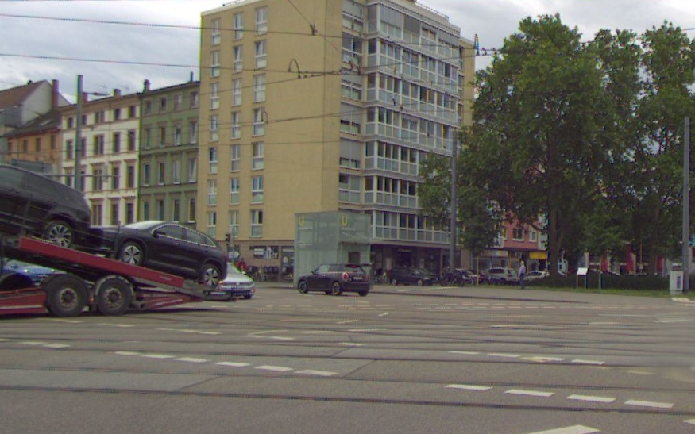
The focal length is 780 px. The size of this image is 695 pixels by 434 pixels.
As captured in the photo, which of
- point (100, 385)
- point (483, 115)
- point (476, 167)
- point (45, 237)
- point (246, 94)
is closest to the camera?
point (100, 385)

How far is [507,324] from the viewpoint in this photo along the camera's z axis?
16637 millimetres

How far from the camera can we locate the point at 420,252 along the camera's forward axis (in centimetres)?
7049

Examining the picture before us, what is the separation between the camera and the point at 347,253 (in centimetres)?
4594

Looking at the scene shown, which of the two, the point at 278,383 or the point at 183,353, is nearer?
the point at 278,383

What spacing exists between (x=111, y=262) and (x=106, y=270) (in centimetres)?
27

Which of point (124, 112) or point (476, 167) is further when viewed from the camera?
point (124, 112)

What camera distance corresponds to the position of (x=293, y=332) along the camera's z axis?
47.3 ft

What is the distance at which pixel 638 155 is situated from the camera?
55.4m

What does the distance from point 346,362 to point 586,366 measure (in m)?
3.09

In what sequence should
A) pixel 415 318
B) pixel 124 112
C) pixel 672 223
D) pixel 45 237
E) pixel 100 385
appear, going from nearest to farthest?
pixel 100 385
pixel 415 318
pixel 45 237
pixel 672 223
pixel 124 112

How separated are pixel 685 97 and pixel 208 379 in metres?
52.0

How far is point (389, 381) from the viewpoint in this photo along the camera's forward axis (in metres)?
8.43

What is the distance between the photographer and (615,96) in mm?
58909

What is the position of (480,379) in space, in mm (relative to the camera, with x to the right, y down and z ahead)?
(1545, 1813, 8899)

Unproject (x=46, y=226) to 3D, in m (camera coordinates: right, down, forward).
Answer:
(-7.08, 0.25, 20.13)

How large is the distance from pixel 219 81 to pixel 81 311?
52485 millimetres

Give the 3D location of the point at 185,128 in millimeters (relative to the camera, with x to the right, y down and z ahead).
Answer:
(-14142, -7584, 73835)

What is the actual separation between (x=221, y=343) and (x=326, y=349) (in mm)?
1585

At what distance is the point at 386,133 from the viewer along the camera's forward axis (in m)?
65.2

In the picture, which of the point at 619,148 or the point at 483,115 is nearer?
the point at 619,148

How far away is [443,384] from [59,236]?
14212mm

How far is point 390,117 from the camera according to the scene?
66859 mm
